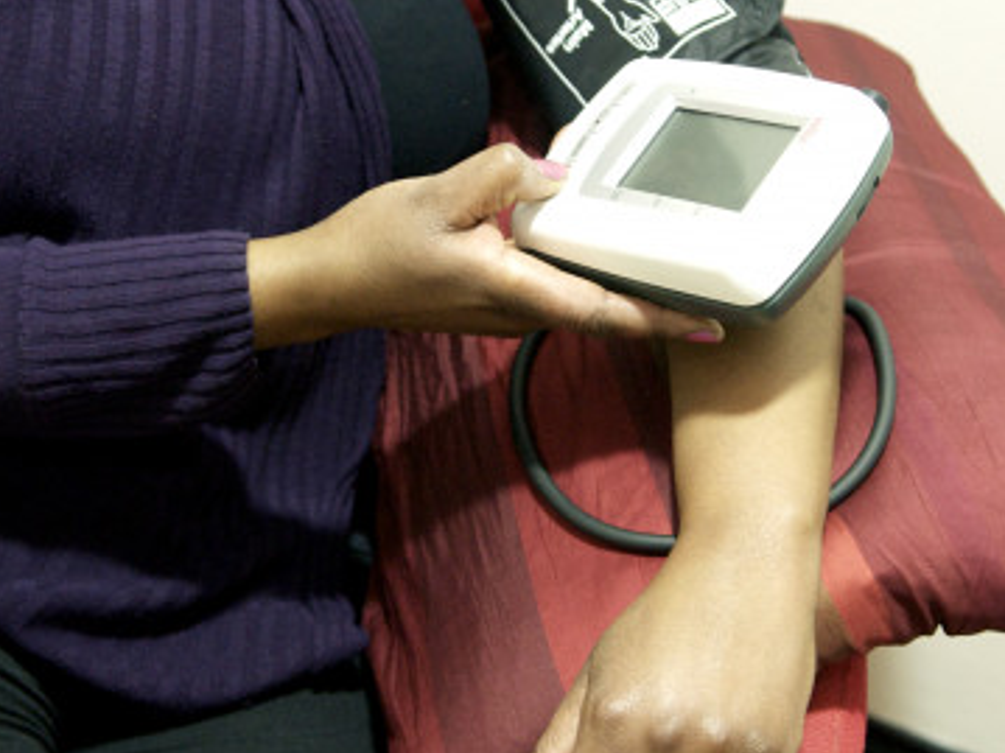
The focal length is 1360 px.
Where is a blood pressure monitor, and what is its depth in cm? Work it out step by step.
Position in the image: (709, 186)
Opposite edges: (513, 219), (888, 152)
Apparent size = sqrt((888 - 513)^2 + (219 - 152)^2) = 381 px
Actual size ≈ 13.8 cm
Depth = focal length * actual size / apparent size = 1360 * 13.8 / 381 = 49.3 cm
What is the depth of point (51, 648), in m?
0.56
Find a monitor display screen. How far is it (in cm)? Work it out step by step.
Position in the image: (709, 158)
Opposite edges: (622, 177), (790, 141)
Apparent size = sqrt((790 - 622)^2 + (177 - 141)^2) = 172 px
Actual size ≈ 6.4 cm
Depth = focal length * actual size / apparent size = 1360 * 6.4 / 172 = 50.6 cm
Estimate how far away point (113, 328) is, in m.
0.50
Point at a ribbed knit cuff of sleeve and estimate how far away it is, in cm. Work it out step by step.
Position in the image: (135, 331)
Opposite edges: (20, 351), (250, 312)
Apparent size = sqrt((250 - 20)^2 + (351 - 312)^2) = 233 px
Actual size ≈ 8.6 cm
Depth = focal length * actual size / apparent size = 1360 * 8.6 / 233 = 50.2 cm
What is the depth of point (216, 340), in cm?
50.8
